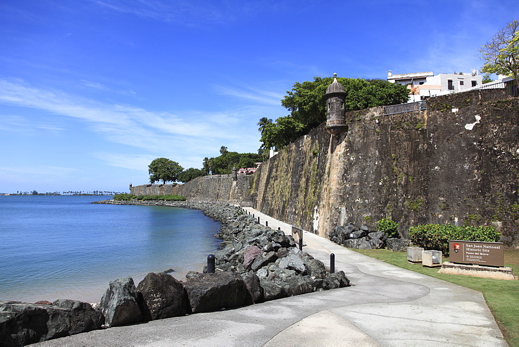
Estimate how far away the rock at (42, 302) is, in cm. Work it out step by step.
Opposite edges: (34, 302), (52, 303)
True span ≈ 36.9 cm
Apparent span = sqrt((52 - 34)^2 + (303 - 302)^2) = 18 px
Focal length ≈ 340 px
Distance = focal length * true span / apparent span = 340 * 36.9 / 18 = 697.0 cm
